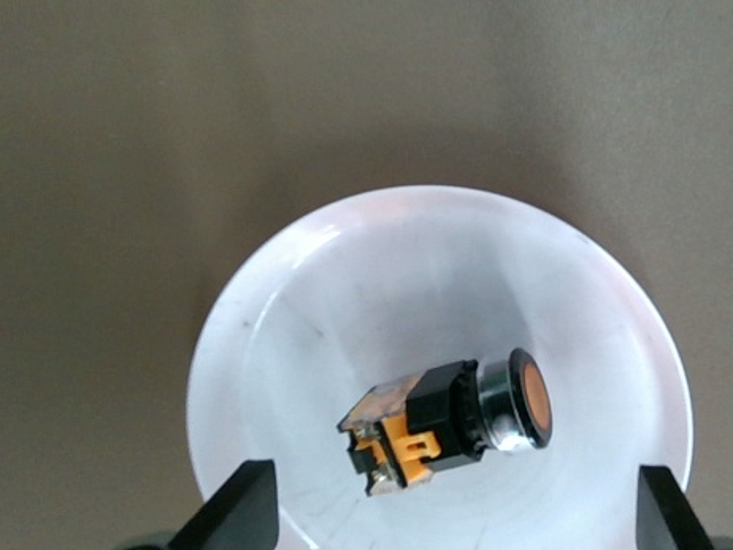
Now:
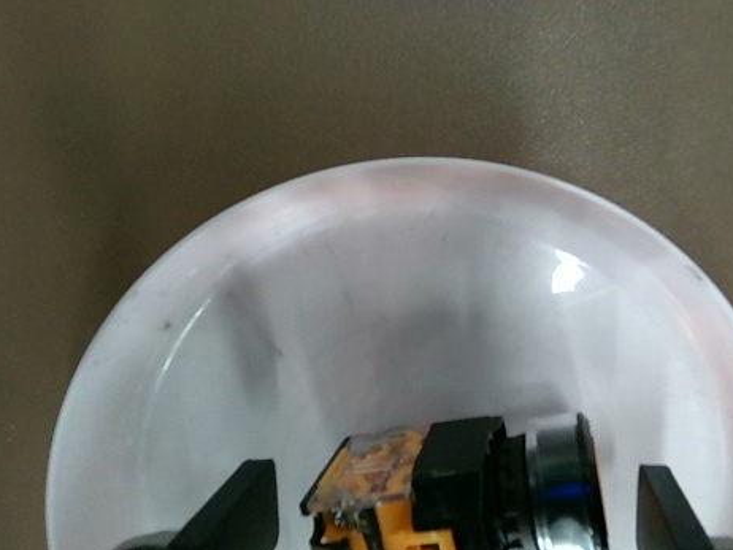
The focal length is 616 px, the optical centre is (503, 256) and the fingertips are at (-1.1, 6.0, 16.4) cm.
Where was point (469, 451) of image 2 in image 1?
[442, 381]
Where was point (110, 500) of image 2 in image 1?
[228, 444]
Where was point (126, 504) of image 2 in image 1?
[239, 447]
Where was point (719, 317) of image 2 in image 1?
[617, 274]
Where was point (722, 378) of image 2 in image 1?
[633, 315]
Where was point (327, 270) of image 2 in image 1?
[342, 273]
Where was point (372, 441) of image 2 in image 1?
[389, 386]
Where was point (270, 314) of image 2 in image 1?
[310, 308]
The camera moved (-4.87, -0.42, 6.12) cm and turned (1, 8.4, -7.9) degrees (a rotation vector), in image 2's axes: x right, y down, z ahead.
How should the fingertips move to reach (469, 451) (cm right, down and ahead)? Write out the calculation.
Same point in image 1: (442, 381)
Lens distortion: small
With the camera's turn undone = (442, 381) rotated by (-1, -8.4, 7.9) degrees = (331, 380)
Parallax in x = 331 - 469 = -138 px
Pixels from centre = 331 - 503 = -172 px
Depth = (focal length * move right - pixels from centre * move ahead) / parallax = (616 * (-4.87) - (-172) * 6.12) / (-138) = (-2999.92 - (-1052.64)) / (-138) = -1947.28 / (-138) = 14.1 cm
Right of the camera = (x - centre x) * depth / focal length = (469 - 503) * 14.1 / 616 = -0.8 cm
Down from the camera = (y - centre y) * depth / focal length = (451 - 256) * 14.1 / 616 = 4.5 cm
From the fingertips = (right, down, depth) - fingertips = (-0.8, 4.5, 14.1) - (-1.1, 6.0, 16.4) = (0.3, -1.5, -2.3) cm
Would the fingertips close on that exact spot? maybe
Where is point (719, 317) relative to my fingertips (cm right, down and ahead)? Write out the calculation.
Same point in image 1: (617, 274)
Lens distortion: small
With the camera's turn undone = (617, 274) rotated by (-1, -8.4, 7.9) degrees = (522, 293)
Parallax in x = 522 - 719 = -197 px
Pixels from centre = 522 - 503 = 19 px
Depth = (focal length * move right - pixels from centre * move ahead) / parallax = (616 * (-4.87) - 19 * 6.12) / (-197) = (-2999.92 - 116.28) / (-197) = -3116.2 / (-197) = 15.8 cm
Right of the camera = (x - centre x) * depth / focal length = (719 - 503) * 15.8 / 616 = 5.5 cm
Down from the camera = (y - centre y) * depth / focal length = (317 - 256) * 15.8 / 616 = 1.6 cm
From the fingertips = (right, down, depth) - fingertips = (5.5, 1.6, 15.8) - (-1.1, 6.0, 16.4) = (6.6, -4.4, -0.6) cm
Would the fingertips close on that exact spot? no
